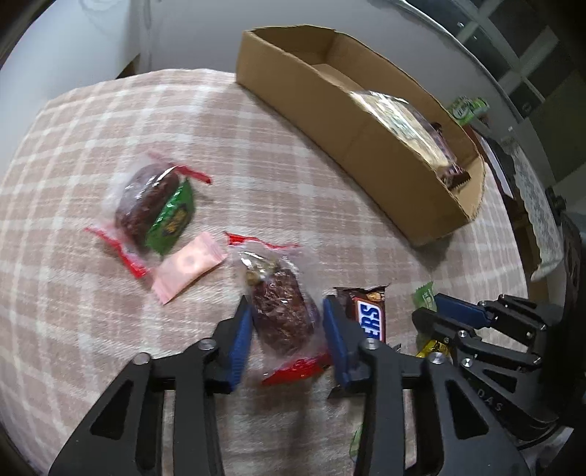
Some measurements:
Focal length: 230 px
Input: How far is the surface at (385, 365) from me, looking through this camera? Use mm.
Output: 63
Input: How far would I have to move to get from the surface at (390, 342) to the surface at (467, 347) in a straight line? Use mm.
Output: 60
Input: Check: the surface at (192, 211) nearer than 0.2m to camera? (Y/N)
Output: Y
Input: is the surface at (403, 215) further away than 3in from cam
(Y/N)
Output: Y
